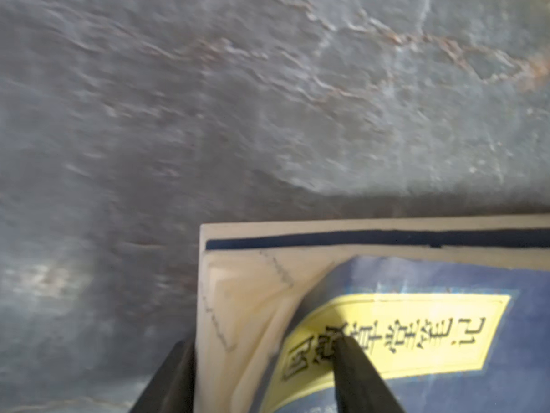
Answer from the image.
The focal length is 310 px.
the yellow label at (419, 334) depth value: 10.2 cm.
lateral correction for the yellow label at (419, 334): Right.
